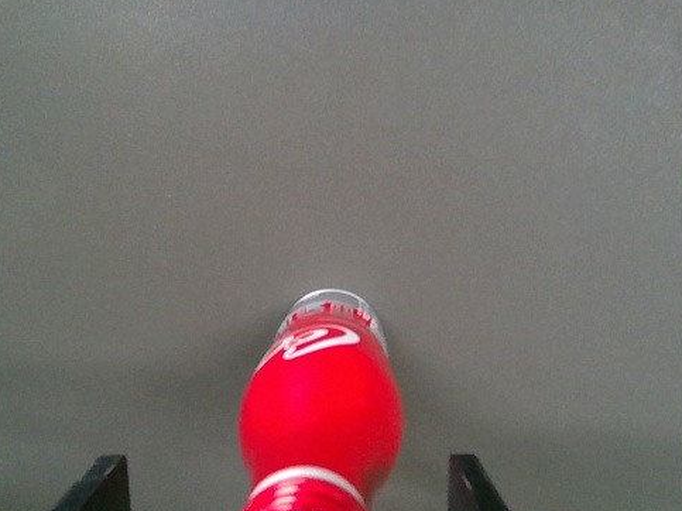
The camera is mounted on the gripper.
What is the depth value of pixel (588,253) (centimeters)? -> approx. 27.6 centimeters
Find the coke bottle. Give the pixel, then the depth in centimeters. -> (322,424), 13.6 centimeters
